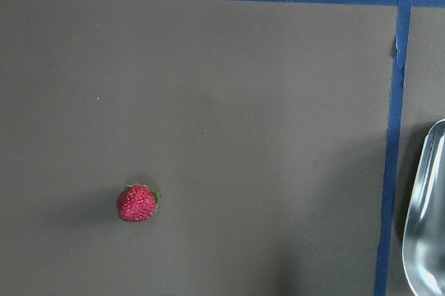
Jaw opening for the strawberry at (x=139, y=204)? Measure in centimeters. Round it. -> 3
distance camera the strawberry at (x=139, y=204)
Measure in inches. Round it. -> 12
